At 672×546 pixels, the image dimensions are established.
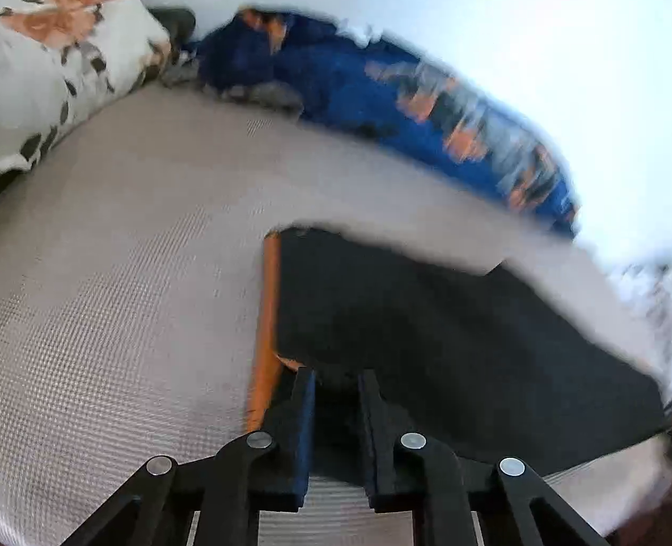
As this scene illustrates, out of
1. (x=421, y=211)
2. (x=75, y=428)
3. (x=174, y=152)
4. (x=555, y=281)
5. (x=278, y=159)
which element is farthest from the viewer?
(x=555, y=281)

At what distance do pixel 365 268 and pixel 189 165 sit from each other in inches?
7.98

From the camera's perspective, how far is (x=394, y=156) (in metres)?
0.505

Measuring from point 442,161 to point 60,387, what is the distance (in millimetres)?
562

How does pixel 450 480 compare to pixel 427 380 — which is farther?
pixel 427 380

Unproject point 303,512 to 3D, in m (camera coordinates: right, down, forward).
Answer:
(-0.017, 0.126, 0.138)

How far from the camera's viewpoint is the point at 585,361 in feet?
1.083

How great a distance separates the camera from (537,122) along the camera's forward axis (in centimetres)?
60.0

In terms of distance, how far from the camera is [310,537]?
0.426 ft

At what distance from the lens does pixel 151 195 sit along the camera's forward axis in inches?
9.68

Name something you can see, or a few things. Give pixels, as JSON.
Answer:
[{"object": "orange band", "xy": [263, 326]}, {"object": "flowered pillow", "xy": [7, 60]}]

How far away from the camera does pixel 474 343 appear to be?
0.830ft

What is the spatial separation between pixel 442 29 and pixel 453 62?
75 mm

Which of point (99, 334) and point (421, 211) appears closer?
point (99, 334)

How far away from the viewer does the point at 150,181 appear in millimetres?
255

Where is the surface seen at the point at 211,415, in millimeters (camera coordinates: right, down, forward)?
(-69, 78, 158)

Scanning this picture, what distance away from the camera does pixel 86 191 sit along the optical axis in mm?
217
